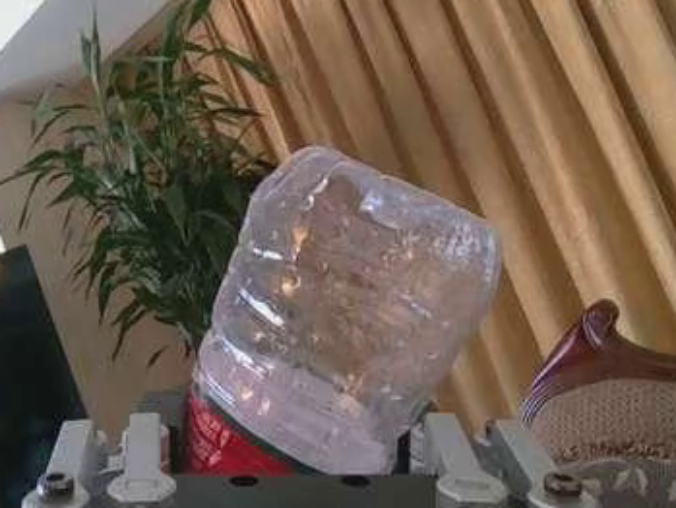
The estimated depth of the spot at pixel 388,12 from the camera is 2465 millimeters.
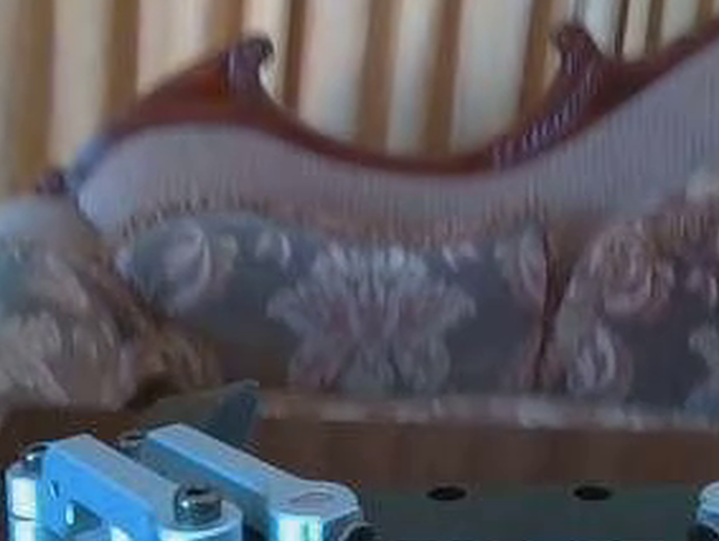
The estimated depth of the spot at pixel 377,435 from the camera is 604 millimeters.
